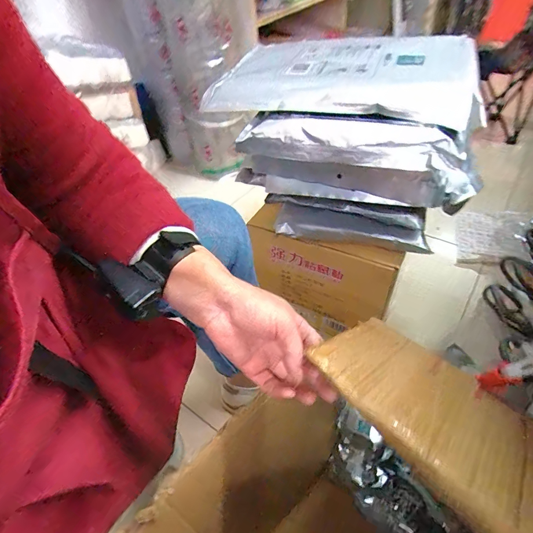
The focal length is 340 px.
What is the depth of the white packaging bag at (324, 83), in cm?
57.9
